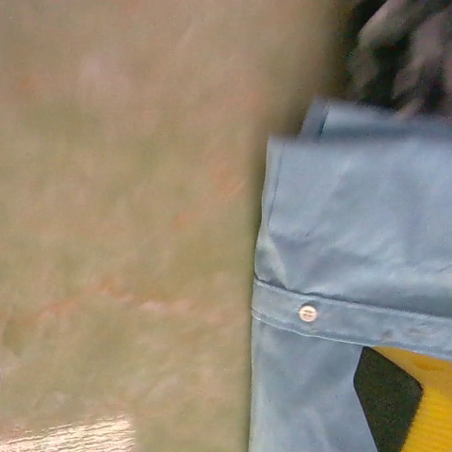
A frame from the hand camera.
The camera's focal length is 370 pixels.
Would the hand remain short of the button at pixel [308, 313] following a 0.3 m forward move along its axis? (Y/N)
N
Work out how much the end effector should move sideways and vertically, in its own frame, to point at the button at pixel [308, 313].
0.093 m right / 0.108 m down
